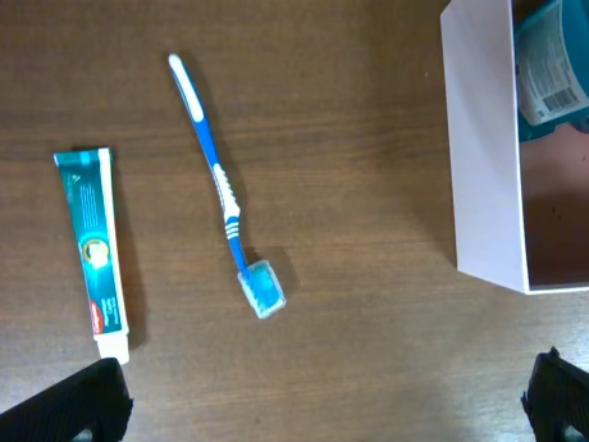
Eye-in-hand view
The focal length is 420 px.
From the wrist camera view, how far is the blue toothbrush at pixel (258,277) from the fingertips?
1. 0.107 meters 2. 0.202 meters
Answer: 2
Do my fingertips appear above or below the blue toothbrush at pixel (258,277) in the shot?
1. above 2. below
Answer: 2
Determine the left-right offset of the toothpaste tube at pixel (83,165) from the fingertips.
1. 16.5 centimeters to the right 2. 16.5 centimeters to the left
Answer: 2
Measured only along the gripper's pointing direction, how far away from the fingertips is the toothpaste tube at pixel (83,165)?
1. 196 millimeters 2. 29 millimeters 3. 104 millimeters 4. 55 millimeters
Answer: 1
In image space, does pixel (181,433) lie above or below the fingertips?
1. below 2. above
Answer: 1
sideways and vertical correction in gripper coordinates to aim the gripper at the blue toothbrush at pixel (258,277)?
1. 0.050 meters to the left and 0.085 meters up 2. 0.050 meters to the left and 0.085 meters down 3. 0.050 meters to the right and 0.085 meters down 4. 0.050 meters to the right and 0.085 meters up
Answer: 2
